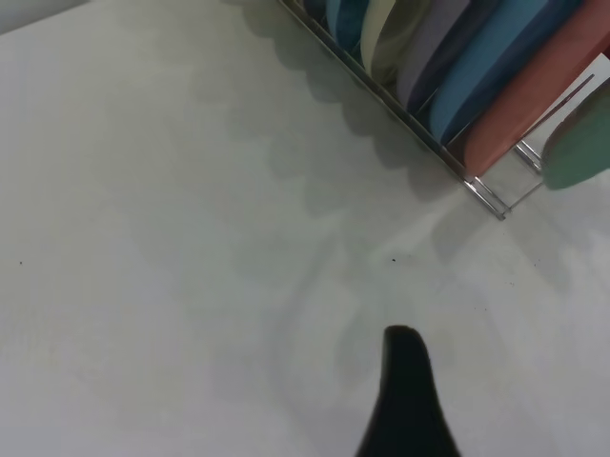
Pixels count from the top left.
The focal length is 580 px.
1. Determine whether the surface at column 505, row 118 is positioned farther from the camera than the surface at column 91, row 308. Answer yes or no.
yes
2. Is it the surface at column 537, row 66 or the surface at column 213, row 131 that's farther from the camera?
surface at column 213, row 131
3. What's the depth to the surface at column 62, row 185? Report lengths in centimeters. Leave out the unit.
33.9
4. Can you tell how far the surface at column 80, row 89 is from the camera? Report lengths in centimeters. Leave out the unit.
37.4
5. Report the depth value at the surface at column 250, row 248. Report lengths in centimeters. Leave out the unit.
36.9
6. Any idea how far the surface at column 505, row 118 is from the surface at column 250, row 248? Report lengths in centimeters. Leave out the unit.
18.1
